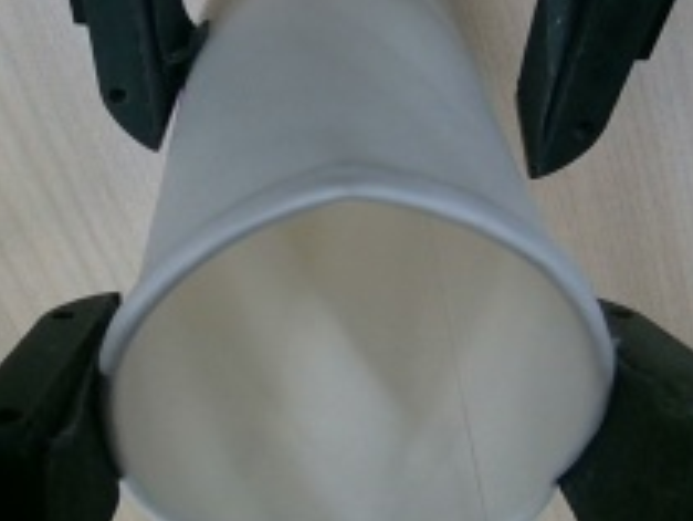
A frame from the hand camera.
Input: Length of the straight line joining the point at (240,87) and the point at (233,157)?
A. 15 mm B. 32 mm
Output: A. 15 mm
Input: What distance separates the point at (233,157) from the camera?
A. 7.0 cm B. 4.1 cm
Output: A. 7.0 cm
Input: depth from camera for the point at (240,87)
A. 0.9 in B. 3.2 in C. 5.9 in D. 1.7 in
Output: B. 3.2 in
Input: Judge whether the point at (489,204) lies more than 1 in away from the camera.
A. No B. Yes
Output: B. Yes
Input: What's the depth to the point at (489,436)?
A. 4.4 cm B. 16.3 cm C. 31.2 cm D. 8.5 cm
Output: D. 8.5 cm
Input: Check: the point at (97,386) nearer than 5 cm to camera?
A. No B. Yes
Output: A. No
